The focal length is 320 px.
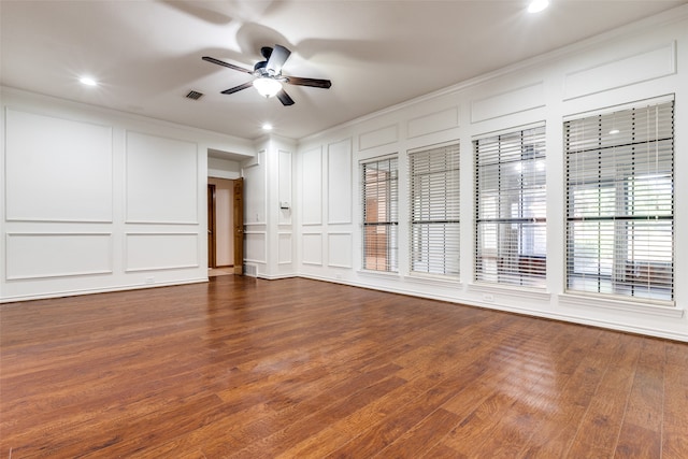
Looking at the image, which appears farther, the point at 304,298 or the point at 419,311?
the point at 304,298

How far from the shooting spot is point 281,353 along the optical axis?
253cm

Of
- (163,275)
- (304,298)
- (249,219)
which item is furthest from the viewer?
(249,219)

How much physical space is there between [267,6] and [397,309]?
345 centimetres

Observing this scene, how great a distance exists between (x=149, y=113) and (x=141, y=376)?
473cm

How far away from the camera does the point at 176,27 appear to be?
3.10 metres

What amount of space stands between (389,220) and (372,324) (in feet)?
7.51

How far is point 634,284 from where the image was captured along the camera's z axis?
3.10 metres

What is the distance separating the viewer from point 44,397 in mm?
1864

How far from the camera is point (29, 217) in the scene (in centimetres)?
455

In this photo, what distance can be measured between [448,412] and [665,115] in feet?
11.2

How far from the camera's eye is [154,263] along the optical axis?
5.61m

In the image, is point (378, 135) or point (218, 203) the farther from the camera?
point (218, 203)

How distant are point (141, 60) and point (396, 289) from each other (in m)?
4.49

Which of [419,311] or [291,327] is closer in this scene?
[291,327]

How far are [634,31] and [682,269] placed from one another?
7.46 feet

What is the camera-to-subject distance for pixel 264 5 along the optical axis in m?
2.82

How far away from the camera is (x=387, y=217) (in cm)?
532

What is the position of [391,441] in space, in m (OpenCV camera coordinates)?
(0.22, 0.97, 1.47)

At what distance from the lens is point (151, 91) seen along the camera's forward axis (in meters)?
4.52

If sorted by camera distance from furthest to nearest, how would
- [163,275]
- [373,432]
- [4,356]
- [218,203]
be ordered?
[218,203]
[163,275]
[4,356]
[373,432]

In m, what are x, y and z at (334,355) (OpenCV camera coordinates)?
(-0.07, 0.98, 2.49)

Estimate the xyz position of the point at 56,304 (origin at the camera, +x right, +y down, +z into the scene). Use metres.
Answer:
(-3.82, 1.00, 4.26)
